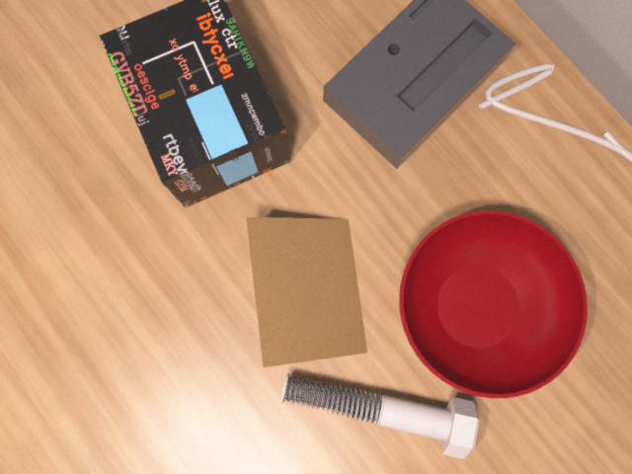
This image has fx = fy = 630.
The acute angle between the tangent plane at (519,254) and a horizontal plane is 43 degrees.
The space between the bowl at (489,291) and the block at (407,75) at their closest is 5.4 centimeters.
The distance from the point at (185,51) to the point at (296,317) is 17.9 centimeters.
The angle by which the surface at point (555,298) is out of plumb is 41 degrees.
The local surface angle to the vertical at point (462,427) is 90 degrees.
